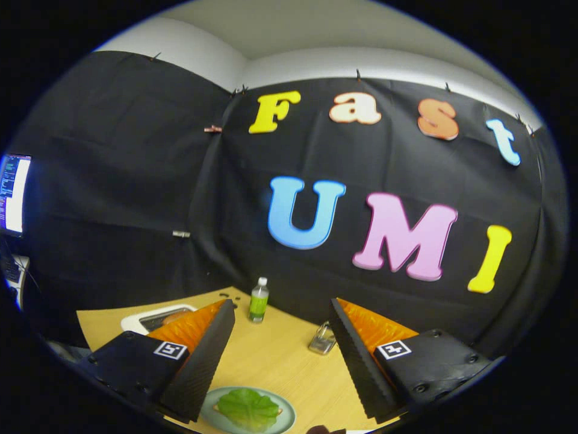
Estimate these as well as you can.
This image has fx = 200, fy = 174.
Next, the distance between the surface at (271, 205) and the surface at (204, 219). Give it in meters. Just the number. 0.419
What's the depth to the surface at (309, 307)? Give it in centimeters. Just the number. 73.5
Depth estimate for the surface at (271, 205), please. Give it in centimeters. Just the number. 87.0
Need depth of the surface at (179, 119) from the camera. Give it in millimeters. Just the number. 862
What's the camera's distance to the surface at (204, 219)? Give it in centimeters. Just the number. 101.3
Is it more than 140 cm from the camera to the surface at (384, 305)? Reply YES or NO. NO
